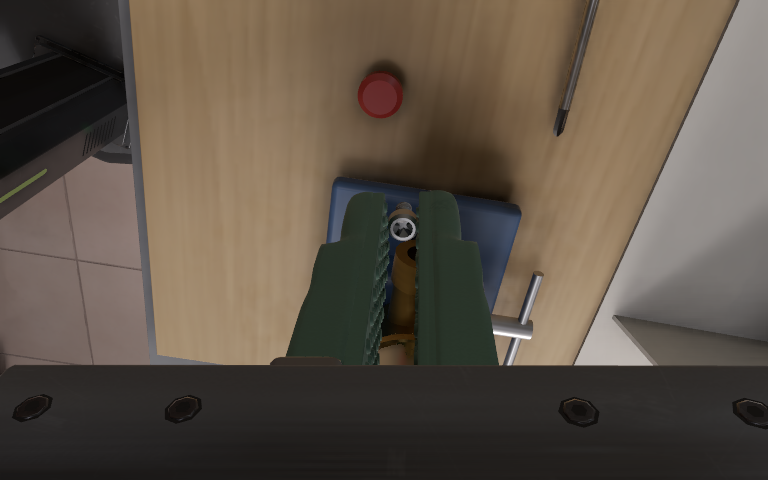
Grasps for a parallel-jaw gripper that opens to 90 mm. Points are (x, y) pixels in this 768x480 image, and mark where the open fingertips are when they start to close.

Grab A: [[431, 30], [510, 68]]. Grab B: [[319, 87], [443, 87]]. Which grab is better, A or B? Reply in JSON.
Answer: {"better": "B", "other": "misses"}

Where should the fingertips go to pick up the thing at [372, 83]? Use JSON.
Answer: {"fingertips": [[339, 80], [421, 105]]}

